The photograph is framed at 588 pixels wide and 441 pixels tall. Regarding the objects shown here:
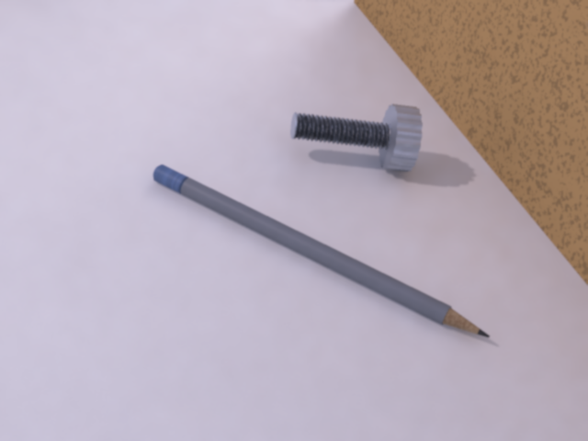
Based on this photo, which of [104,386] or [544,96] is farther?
[544,96]

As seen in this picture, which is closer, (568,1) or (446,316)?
(446,316)

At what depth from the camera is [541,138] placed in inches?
15.26

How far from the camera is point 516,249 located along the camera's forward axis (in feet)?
1.22

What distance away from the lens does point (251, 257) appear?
33.6 cm

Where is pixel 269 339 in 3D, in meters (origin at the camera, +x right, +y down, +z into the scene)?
(-0.008, 0.039, 0.301)

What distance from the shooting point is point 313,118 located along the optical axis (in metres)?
0.39

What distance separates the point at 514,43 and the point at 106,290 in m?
0.21

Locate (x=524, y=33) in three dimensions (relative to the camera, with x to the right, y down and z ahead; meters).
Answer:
(0.100, -0.081, 0.398)

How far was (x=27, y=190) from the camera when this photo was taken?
0.34 meters

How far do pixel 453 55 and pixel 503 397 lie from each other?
211mm

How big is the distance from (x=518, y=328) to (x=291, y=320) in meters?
0.08

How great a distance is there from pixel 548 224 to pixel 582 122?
0.05 meters

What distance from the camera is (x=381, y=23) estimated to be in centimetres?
53.4

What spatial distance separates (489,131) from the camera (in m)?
0.43

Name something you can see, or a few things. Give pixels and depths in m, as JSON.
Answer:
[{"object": "bolt", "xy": [385, 135], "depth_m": 0.398}]

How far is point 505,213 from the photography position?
0.40m

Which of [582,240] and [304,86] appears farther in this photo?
[304,86]
